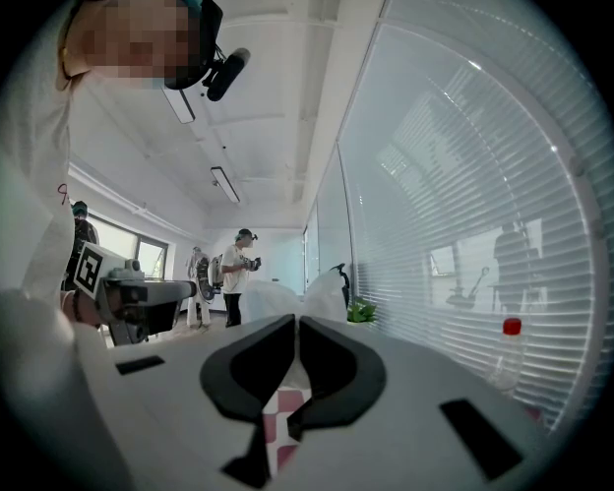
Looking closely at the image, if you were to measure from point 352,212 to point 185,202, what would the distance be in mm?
4087

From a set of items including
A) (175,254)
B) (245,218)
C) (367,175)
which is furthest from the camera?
(245,218)

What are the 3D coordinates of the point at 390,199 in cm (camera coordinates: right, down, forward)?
(41.2, -22.9, 67.2)

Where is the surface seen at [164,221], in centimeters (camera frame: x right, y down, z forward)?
(-267.7, -45.6, 212.5)

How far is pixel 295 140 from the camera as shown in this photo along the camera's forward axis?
2336 millimetres

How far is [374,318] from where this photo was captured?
0.679 metres

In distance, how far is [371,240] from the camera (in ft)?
2.810

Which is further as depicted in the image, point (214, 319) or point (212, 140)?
point (214, 319)

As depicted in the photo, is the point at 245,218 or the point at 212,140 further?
the point at 245,218

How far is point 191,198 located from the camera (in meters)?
3.315

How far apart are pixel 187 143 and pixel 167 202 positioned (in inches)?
54.82

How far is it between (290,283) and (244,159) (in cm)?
330.8

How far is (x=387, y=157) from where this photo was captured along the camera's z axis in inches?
25.59

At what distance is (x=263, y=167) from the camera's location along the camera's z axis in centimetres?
306.1

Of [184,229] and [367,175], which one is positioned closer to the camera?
[367,175]

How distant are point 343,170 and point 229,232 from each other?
3.974 meters

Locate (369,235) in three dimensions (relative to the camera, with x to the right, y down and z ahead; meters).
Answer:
(0.384, -0.061, 0.880)

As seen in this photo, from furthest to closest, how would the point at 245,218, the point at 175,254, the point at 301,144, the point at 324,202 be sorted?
1. the point at 245,218
2. the point at 175,254
3. the point at 301,144
4. the point at 324,202

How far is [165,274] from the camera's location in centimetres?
277.6

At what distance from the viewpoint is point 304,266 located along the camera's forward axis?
166.38 inches

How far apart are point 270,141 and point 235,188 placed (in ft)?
5.610

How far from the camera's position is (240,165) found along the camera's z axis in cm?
289.0

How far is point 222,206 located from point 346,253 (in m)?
4.505
